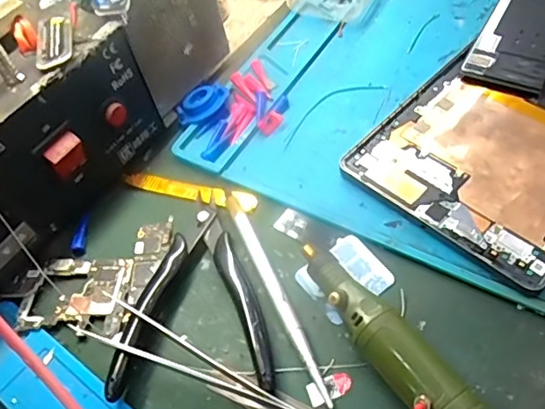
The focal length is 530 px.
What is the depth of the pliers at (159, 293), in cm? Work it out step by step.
Edges: (215, 214), (109, 401)
True span across the view ≈ 10.9 cm
Apparent span = √((215 − 109)² + (401 − 214)²) = 215 px
Depth = focal length × true span / apparent span = 530 × 10.9 / 215 = 26.9 cm
